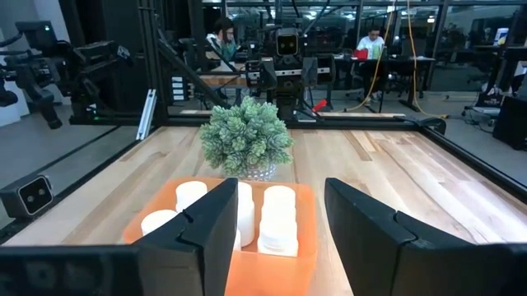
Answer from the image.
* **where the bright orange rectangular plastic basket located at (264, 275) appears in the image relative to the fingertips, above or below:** below
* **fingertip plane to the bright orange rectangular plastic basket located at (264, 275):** 0.08 meters
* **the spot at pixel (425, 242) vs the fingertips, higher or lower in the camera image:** lower
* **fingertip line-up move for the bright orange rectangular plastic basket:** left: 0.01 meters / down: 0.13 meters
